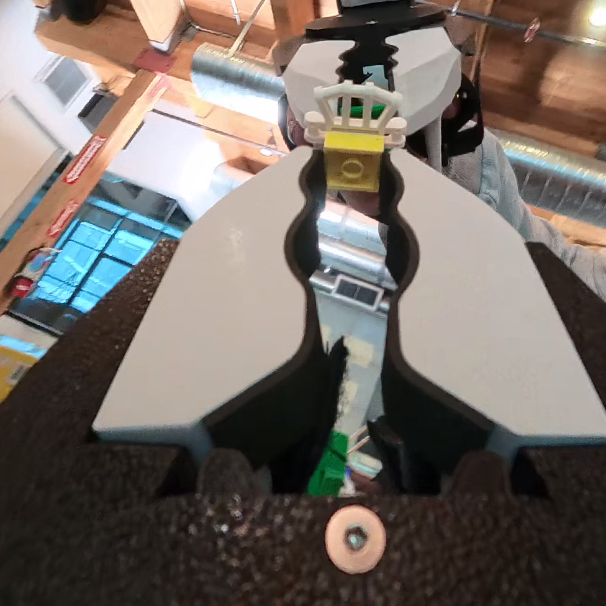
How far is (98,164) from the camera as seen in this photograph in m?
3.88

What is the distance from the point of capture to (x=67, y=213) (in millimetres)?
3854

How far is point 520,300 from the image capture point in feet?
0.27

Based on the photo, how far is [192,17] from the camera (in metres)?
3.96

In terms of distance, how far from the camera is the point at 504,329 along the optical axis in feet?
0.25

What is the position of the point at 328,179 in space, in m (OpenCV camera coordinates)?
(0.007, -0.036, 0.134)

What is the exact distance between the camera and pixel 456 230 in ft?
0.31

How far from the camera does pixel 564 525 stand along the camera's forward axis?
5.5 cm

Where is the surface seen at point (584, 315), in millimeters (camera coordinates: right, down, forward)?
(45, 1, 78)

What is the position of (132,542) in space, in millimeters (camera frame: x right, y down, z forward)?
(-16, 22, 57)

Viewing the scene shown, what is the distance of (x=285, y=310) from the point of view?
8.2 cm

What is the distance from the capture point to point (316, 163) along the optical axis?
11.8 cm
